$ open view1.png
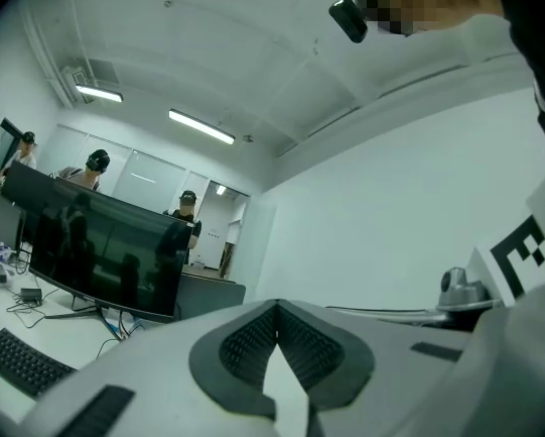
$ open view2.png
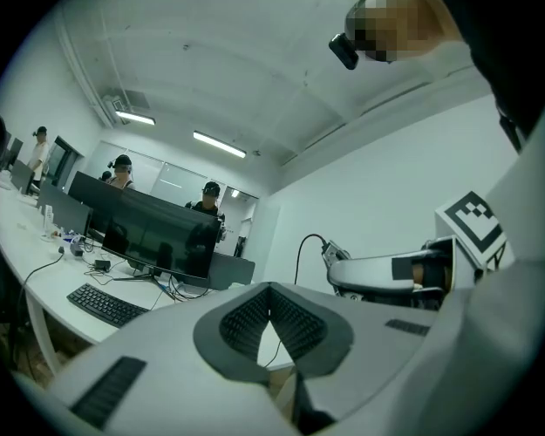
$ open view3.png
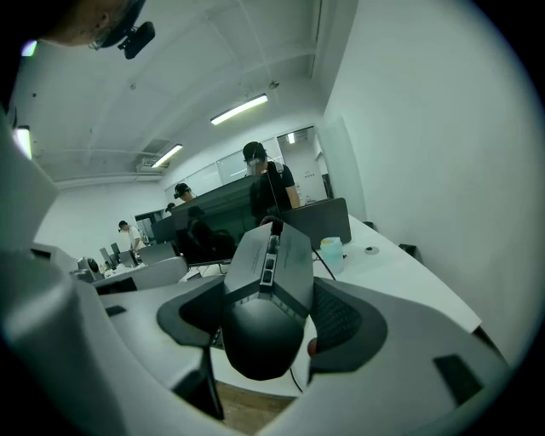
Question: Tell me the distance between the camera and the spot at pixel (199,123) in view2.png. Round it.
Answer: around 2.7m

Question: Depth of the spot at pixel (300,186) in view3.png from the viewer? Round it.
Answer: around 3.1m

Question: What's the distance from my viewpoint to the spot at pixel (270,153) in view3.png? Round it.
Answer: around 2.7m

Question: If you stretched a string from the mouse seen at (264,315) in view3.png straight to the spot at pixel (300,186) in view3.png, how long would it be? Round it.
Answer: around 3.2m

